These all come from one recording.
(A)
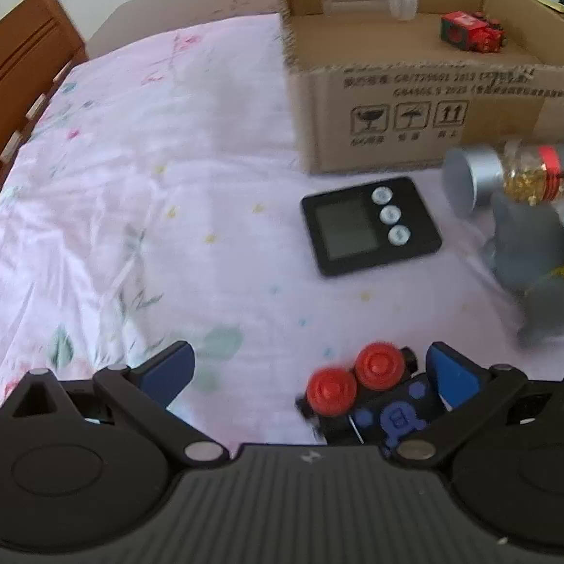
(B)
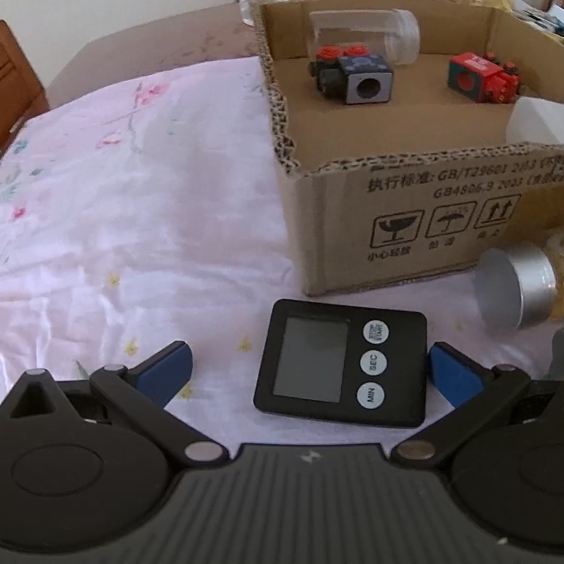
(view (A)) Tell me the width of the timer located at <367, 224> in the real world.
~67mm
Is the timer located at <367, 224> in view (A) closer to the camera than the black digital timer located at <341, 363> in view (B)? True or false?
false
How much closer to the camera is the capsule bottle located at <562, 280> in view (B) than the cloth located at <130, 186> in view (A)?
99mm
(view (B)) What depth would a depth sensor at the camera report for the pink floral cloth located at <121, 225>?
~191mm
